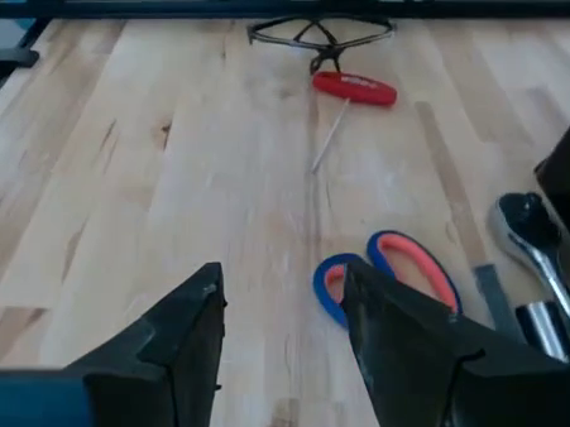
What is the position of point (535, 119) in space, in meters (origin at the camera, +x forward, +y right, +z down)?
(0.382, 0.217, -0.082)

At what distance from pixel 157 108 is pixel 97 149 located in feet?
0.232

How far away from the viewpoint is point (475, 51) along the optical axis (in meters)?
0.452

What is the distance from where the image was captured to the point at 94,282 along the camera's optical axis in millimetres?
254

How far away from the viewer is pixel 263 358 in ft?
0.760

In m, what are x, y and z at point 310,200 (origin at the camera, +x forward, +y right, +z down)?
(0.309, 0.018, -0.010)

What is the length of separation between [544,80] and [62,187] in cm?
45.1

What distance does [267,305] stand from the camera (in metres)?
0.252

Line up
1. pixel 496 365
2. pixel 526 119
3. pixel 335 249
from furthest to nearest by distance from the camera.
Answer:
pixel 526 119 → pixel 335 249 → pixel 496 365

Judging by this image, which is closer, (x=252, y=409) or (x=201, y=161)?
(x=252, y=409)

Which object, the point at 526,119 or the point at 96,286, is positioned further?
the point at 526,119

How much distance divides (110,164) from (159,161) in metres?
0.040

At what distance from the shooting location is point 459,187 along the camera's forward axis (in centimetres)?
32.5

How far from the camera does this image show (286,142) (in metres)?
0.349

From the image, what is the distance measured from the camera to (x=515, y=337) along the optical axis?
236 mm

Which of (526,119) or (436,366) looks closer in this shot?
(436,366)

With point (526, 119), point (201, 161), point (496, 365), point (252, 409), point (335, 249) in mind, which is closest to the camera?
point (496, 365)

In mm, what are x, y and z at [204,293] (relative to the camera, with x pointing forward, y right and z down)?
(83, -17, 17)

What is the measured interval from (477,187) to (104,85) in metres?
0.348

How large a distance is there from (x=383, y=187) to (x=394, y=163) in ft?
0.096

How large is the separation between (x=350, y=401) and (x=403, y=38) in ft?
1.286

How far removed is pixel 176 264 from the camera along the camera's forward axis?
266 millimetres

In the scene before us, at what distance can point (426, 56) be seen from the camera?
443 mm
